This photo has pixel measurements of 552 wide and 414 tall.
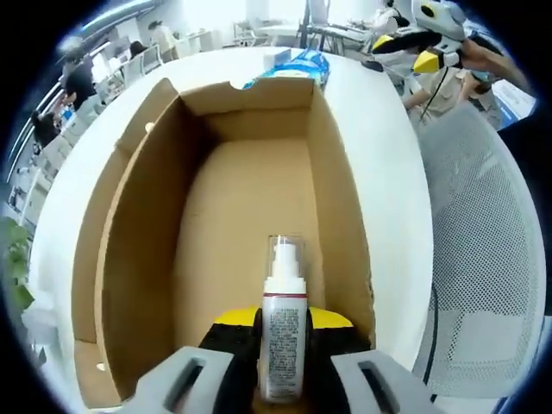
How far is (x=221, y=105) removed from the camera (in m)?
0.163

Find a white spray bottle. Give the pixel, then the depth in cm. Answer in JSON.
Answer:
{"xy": [284, 331], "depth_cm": 9.2}

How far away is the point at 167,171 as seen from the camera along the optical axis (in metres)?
0.149

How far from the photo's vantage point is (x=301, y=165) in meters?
0.203

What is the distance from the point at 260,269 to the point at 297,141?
16.6 cm

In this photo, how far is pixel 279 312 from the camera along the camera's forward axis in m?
0.099

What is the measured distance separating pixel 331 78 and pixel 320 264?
433mm

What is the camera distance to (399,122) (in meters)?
0.266

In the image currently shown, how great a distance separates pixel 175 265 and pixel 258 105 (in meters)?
0.192

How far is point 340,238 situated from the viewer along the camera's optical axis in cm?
11.3

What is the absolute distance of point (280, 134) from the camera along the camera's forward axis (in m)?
0.213

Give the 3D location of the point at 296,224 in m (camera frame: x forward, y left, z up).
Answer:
(0.175, -0.012, 0.000)

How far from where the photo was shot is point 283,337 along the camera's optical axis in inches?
3.56

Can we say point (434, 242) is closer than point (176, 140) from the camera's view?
No

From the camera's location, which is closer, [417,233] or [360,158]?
[417,233]

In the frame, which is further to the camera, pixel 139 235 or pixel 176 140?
pixel 176 140

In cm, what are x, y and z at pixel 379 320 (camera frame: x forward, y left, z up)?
(14.3, -9.4, -9.4)

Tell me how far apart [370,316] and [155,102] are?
0.285m

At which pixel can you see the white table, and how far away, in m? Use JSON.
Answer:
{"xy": [388, 172], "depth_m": 0.211}
